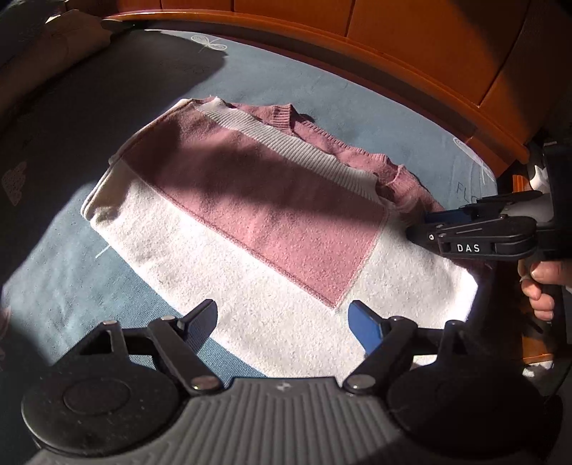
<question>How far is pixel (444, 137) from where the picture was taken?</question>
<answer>391 mm</answer>
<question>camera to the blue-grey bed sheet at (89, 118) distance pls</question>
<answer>368 mm</answer>
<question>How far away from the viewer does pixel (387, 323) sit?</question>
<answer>104 mm</answer>
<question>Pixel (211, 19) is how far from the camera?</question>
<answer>429 mm</answer>
